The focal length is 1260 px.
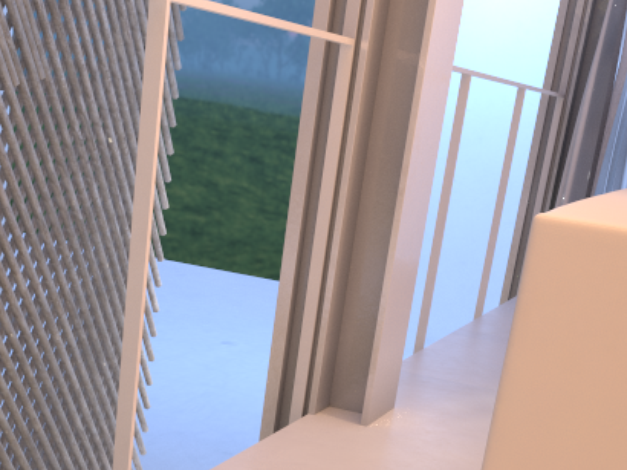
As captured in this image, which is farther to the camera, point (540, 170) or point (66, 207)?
point (66, 207)

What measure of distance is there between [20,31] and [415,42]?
2661 mm

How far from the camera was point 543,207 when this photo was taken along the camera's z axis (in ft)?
11.7

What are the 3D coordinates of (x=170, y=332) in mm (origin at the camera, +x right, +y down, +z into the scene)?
(-1078, 725, 9750)

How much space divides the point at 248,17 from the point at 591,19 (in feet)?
7.49

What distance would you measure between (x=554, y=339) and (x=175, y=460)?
5.40 metres

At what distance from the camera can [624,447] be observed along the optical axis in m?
1.19

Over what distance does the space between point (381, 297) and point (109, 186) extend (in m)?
3.71

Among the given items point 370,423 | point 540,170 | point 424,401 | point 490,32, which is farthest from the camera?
point 490,32

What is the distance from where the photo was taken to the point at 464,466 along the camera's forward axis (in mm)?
1656

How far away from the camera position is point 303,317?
1816 mm

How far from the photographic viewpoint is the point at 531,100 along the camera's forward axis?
9.79 meters

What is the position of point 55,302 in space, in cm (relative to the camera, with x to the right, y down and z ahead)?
(-94, 24, 474)

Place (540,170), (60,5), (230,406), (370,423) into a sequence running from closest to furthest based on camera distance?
(370,423)
(540,170)
(60,5)
(230,406)

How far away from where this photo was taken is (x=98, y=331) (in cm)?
541

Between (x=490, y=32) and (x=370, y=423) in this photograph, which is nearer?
(x=370, y=423)

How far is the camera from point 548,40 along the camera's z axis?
32.0 ft

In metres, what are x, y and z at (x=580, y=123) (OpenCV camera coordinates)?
(0.66, -0.25, 3.42)

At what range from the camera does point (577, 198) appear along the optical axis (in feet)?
11.2

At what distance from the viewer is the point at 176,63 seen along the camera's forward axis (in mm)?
5792

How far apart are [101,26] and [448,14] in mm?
3297

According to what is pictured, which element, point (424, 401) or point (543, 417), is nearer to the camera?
point (543, 417)

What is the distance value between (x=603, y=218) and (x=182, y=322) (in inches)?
359
